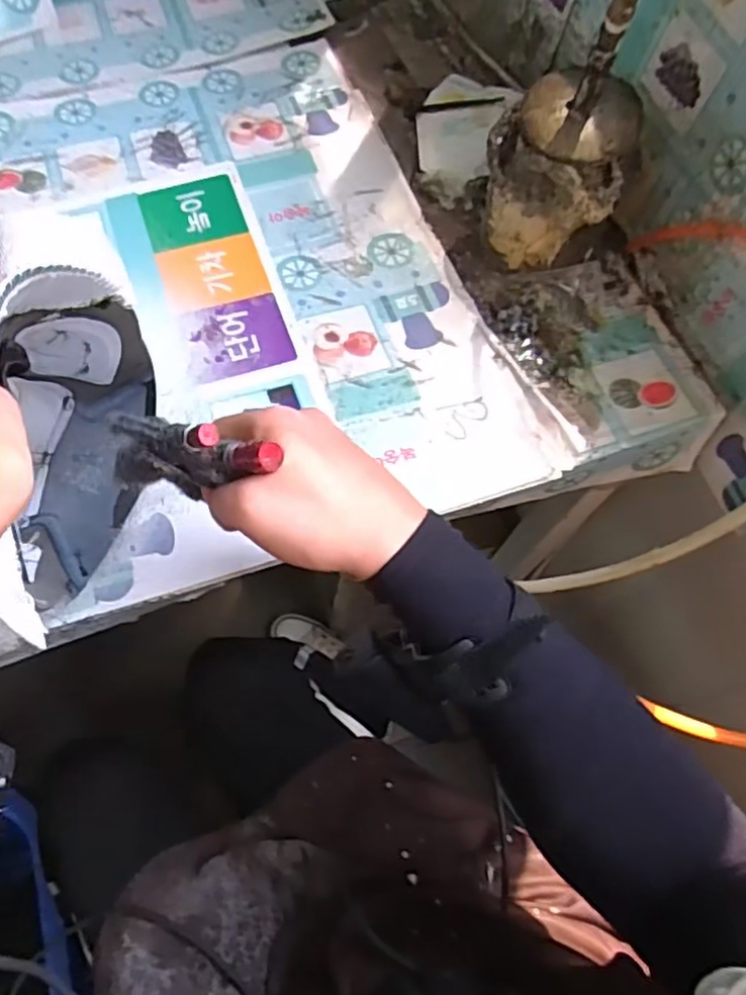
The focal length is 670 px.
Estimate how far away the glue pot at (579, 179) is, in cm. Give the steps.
Edge pixels: (550, 72), (550, 265)
Actual size ≈ 15.1 cm
Apparent size = 265 − 72 = 193 px
Distance from the camera = focal length × actual size ÷ apparent size = 670 × 15.1 ÷ 193 = 52.4 cm
